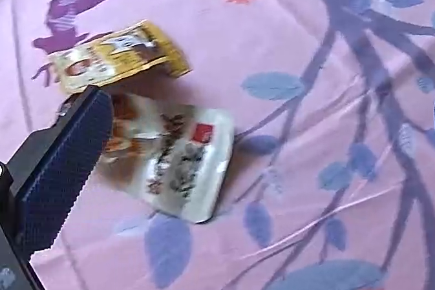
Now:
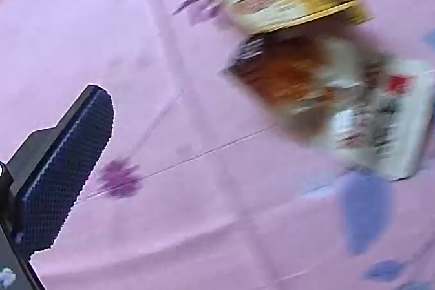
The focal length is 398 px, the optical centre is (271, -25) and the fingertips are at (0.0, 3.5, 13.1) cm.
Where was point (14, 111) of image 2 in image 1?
out of view
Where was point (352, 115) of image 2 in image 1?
[156, 163]
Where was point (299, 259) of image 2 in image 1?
[111, 288]
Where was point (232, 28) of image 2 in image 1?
[64, 90]
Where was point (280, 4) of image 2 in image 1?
[101, 65]
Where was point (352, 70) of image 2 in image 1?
[156, 122]
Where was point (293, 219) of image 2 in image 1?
[107, 255]
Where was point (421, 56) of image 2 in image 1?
[231, 104]
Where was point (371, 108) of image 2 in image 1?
[172, 157]
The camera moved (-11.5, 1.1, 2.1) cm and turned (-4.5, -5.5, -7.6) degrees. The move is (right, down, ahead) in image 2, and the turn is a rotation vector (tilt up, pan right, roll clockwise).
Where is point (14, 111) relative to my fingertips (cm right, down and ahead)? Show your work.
Same point in image 1: out of view, so can't triangulate
Depth ≈ 22.7 cm
Right of the camera ≈ -18.3 cm
Down from the camera ≈ 9.7 cm
Offset = (right, down, depth) - fingertips = (-18.3, 9.7, 22.7) - (0.0, 3.5, 13.1) = (-18.3, 6.2, 9.6) cm
Between the fingers? no
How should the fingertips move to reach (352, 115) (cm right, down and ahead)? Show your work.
Same point in image 1: (156, 163)
Lens distortion: too large to triangulate
Depth ≈ 22.5 cm
Right of the camera ≈ 4.9 cm
Down from the camera ≈ 8.4 cm
Offset = (right, down, depth) - fingertips = (4.9, 8.4, 22.5) - (0.0, 3.5, 13.1) = (4.9, 4.9, 9.4) cm
Between the fingers? no
